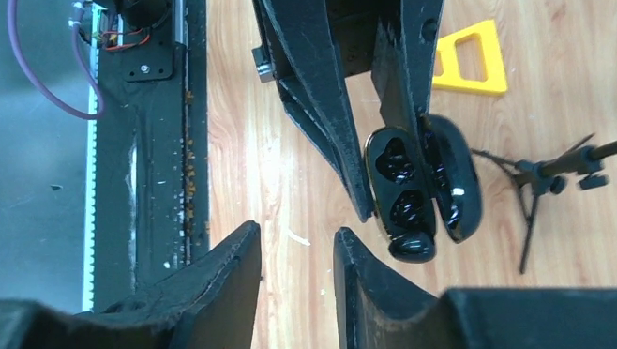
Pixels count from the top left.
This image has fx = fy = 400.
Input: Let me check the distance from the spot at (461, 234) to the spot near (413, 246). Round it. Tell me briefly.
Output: Straight line: 2 centimeters.
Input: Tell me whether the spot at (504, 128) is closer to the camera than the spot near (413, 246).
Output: no
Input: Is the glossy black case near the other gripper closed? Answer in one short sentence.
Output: No, it is open.
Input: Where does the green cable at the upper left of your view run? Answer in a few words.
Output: That cable is purple, not green; it loops over the left side.
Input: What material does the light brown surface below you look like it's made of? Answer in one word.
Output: Wood
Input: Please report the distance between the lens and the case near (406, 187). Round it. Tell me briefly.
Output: 17 centimeters.
